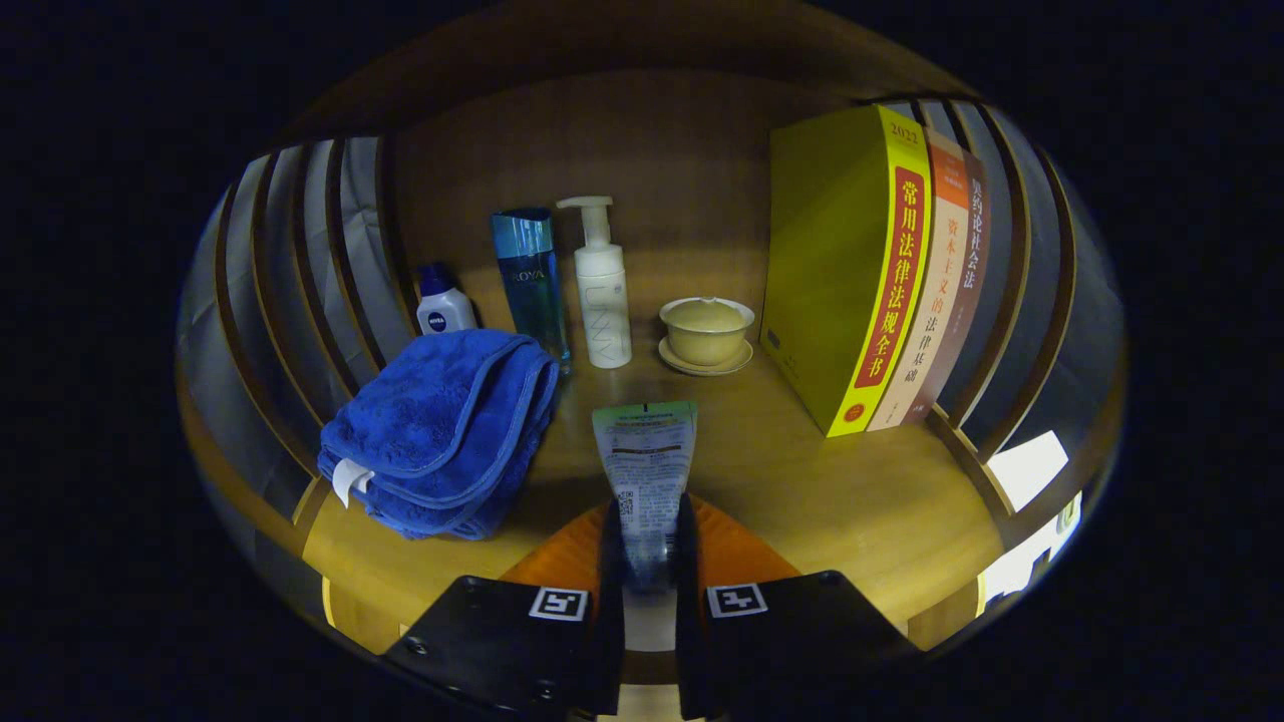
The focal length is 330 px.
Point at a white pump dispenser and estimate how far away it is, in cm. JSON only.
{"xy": [602, 292], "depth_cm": 28.3}
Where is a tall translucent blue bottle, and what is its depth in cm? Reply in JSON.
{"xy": [530, 283], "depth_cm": 26.0}
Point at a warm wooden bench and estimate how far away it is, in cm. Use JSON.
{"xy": [854, 490], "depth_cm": 18.2}
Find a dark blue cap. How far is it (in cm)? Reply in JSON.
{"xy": [433, 280], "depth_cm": 27.5}
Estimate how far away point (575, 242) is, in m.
0.287
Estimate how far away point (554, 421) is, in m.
0.264
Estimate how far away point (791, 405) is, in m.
0.264
